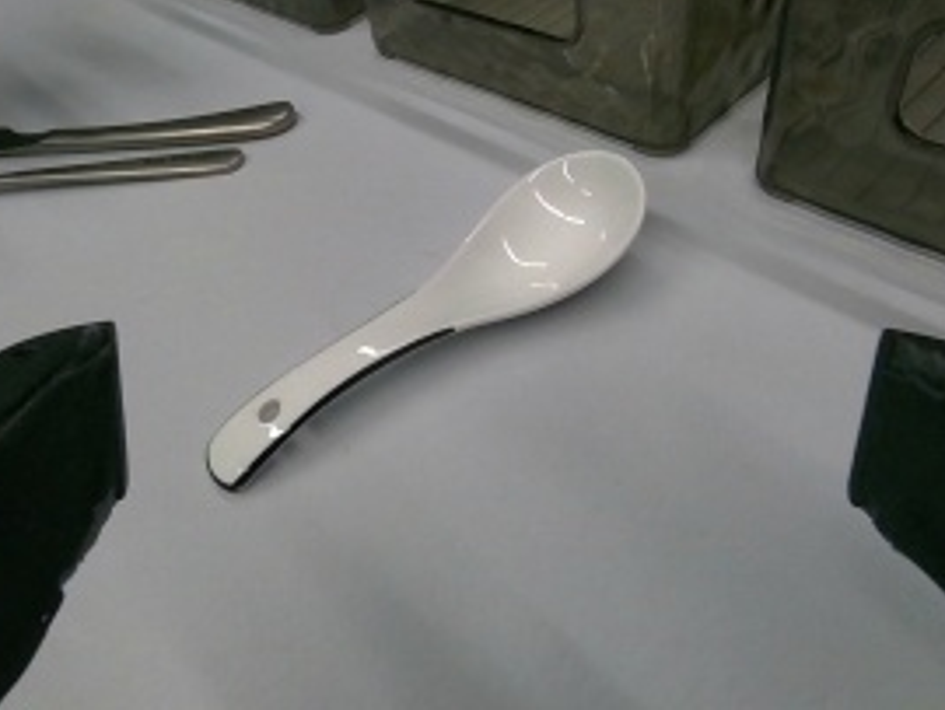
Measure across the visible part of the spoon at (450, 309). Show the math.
Real span ≈ 13.4 cm
Edges: (221, 481), (636, 171)
Span in the image = √((636 - 221)² + (481 - 171)²) = 518 px
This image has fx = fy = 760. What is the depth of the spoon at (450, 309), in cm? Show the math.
Depth = focal length × real span / span in the image = 760 × 13.4 / 518 = 19.7 cm
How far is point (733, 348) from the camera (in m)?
0.185
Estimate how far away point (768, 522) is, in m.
0.153
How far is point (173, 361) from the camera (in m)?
0.217
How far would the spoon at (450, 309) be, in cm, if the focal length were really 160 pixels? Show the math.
Depth = focal length × real span / span in the image = 160 × 13.4 / 518 = 4.1 cm
